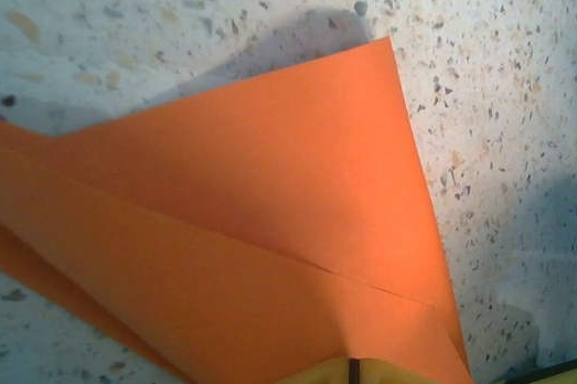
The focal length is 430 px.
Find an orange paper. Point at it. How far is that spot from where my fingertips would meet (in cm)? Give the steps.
Where the fingertips would meet: at (354, 380), depth ~ 9.3 cm
Orange paper: at (242, 228), depth ~ 7.5 cm
Forward = object depth - fingertip depth = 7.5 - 9.3 = -1.8 cm
Right of the fingertips ~ -2.0 cm
Down from the fingertips ~ -3.3 cm
Total distance = sqrt(forward**2 + right**2 + down**2) = sqrt((-1.8)**2 + (-2.0)**2 + (-3.3)**2) = 4.3 cm
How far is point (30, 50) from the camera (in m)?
0.057
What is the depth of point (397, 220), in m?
0.095
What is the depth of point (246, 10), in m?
0.075
